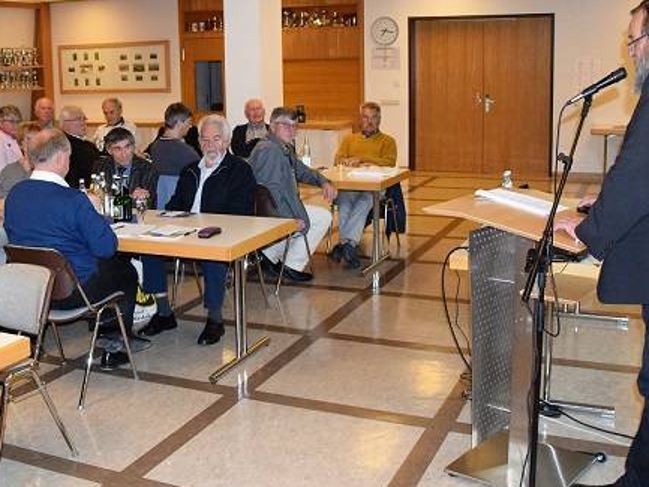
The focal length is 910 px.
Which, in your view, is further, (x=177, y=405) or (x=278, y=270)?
(x=278, y=270)

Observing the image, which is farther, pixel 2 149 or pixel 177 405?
pixel 2 149

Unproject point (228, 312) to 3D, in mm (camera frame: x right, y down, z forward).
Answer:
(-619, 445, 5821)

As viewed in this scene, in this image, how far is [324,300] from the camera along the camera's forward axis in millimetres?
6080

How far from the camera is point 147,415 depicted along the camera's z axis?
4.08 metres

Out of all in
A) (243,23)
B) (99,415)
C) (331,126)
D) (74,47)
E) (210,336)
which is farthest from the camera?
(74,47)

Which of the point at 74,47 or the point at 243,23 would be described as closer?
the point at 243,23

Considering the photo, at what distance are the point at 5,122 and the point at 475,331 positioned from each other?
513 cm

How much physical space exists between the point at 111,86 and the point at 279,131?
8.83m

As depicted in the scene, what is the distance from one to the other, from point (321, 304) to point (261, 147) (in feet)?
3.76

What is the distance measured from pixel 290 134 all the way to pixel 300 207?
73 centimetres

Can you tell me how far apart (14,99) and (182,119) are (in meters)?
9.37

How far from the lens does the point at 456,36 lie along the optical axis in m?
12.8

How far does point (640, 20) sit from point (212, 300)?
3.06 metres

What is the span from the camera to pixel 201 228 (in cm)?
464

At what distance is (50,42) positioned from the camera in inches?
595

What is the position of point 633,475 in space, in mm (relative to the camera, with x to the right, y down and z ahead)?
(1016, 768, 3074)

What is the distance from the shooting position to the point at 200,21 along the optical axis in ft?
46.5

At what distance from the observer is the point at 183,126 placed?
6447mm

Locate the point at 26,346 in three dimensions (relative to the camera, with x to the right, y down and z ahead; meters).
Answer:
(-0.91, 0.32, 2.72)

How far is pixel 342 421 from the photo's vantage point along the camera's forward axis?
4.00 m

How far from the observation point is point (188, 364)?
4.78m

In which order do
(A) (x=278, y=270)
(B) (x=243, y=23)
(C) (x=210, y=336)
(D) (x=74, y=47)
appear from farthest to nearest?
(D) (x=74, y=47) → (B) (x=243, y=23) → (A) (x=278, y=270) → (C) (x=210, y=336)
